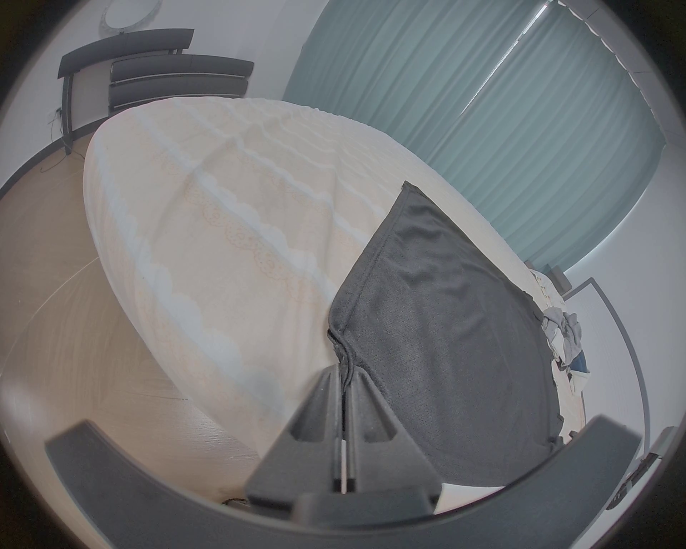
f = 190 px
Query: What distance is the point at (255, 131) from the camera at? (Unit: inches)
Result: About 9 inches.
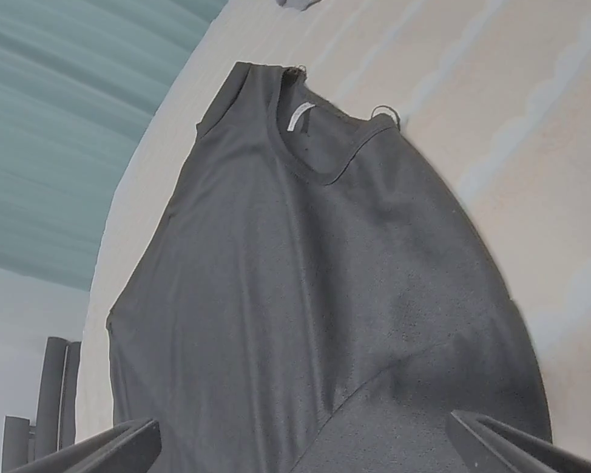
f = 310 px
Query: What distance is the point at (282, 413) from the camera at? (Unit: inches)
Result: About 7 inches.
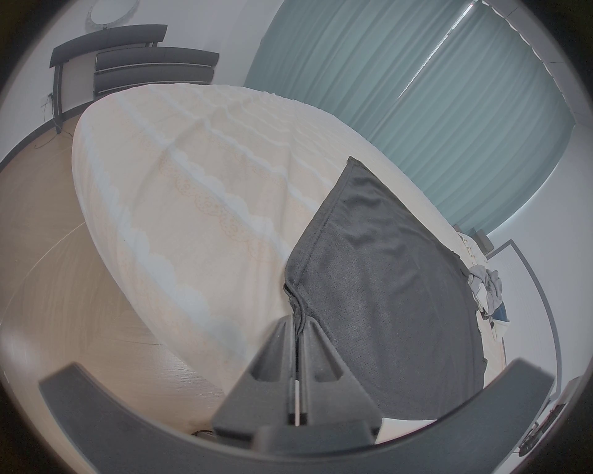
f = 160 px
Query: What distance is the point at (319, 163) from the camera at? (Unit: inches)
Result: About 10 inches.
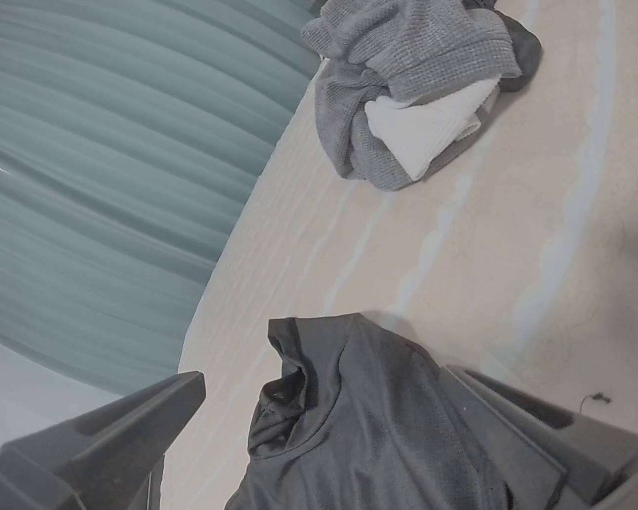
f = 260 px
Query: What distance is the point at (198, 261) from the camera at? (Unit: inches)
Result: About 58 inches.
